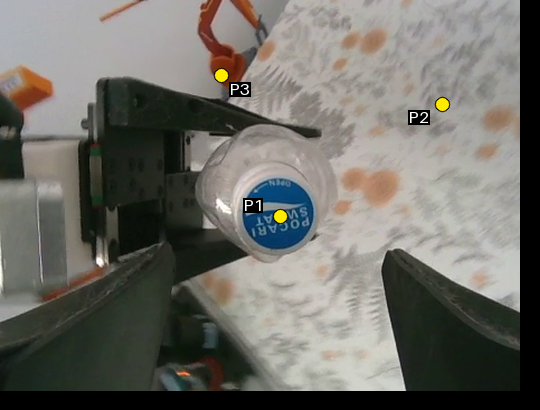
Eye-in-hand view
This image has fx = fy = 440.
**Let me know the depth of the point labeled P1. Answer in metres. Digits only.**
0.147

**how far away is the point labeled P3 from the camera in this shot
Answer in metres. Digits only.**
0.829

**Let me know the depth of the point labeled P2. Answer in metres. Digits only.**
0.494

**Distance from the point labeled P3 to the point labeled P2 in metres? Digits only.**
0.454

